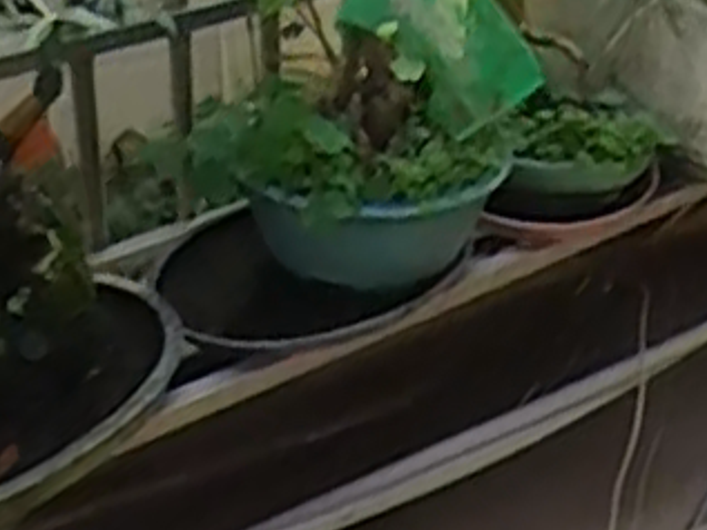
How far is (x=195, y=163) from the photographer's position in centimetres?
136.7

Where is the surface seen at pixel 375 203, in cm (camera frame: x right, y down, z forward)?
(2.1, -5.8, 124.8)

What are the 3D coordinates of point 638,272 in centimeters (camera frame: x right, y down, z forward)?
(37.1, 1.0, 170.4)

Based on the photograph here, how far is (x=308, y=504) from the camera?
57.97 inches

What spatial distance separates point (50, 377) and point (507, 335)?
0.704m

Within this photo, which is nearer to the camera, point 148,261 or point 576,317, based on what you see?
point 148,261

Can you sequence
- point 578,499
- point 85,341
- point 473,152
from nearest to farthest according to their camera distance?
point 85,341 → point 473,152 → point 578,499

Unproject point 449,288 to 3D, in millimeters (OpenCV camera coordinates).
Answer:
(105, 26, 1432)

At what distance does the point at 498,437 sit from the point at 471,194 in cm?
40.4

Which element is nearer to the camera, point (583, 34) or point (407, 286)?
point (407, 286)

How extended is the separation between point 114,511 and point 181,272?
288mm

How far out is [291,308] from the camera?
145.7 cm

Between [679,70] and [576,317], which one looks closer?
[679,70]

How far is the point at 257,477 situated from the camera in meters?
1.540

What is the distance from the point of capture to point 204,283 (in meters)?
1.419

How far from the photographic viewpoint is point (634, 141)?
1489mm

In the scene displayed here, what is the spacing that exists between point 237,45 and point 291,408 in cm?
45.6

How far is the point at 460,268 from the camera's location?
1430 millimetres

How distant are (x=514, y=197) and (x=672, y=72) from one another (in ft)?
0.838

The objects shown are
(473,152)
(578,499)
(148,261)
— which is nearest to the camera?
(473,152)

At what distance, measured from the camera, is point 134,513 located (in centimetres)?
148.1

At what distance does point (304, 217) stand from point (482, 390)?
57.5cm

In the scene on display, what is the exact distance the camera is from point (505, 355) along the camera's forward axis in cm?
171.6
